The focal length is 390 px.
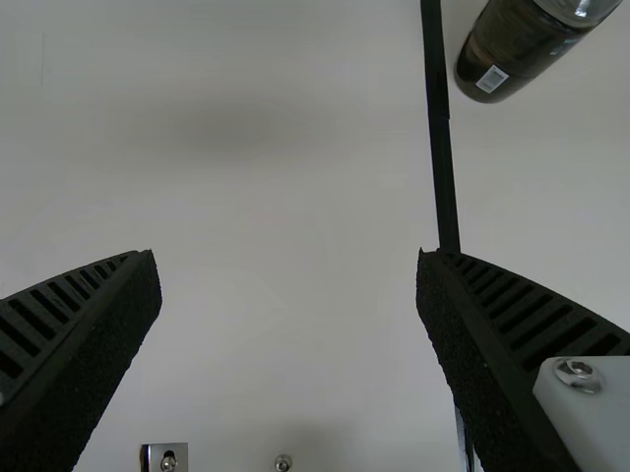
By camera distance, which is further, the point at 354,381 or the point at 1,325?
the point at 354,381

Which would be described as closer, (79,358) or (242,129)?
(79,358)

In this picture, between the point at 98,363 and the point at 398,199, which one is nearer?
the point at 98,363

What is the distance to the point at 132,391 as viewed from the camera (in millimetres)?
314

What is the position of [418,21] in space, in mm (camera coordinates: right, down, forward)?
(96, -201, 358)

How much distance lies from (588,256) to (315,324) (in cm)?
24.6

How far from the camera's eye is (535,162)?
0.34m

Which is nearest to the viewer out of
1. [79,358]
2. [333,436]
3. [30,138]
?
[79,358]

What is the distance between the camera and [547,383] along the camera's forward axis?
62 mm

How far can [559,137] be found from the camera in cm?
34.8

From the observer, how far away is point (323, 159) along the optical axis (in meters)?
0.34

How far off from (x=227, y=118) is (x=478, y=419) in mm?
322

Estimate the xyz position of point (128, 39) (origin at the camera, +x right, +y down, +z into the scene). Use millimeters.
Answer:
(-171, -179, 350)

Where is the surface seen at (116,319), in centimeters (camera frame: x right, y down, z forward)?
(-4.7, 2.0, 9.0)

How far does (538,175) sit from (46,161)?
0.44m

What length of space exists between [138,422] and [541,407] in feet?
1.09

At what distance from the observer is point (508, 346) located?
0.07 m

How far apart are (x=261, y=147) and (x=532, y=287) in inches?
11.20

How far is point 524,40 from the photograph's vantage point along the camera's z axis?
0.26 metres

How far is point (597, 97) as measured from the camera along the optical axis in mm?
353

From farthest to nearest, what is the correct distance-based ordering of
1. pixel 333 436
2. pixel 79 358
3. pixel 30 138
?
pixel 30 138 → pixel 333 436 → pixel 79 358

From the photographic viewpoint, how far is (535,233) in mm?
337

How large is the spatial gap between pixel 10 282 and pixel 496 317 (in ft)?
1.26
